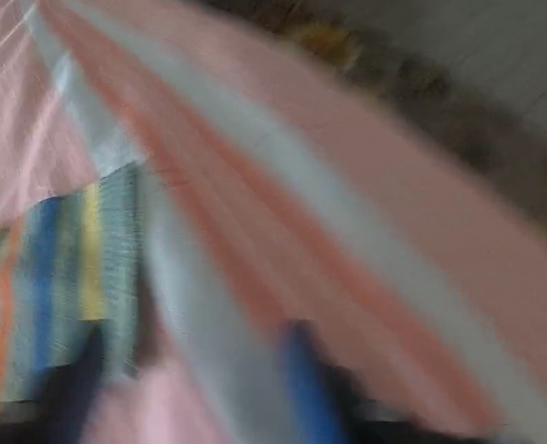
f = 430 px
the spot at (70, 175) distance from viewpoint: 21.3 centimeters
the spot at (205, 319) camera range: 15.1 centimeters
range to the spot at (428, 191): 17.5 centimeters
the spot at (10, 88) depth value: 29.5 centimeters
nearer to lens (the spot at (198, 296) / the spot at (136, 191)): The spot at (198, 296)
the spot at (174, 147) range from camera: 21.7 centimeters
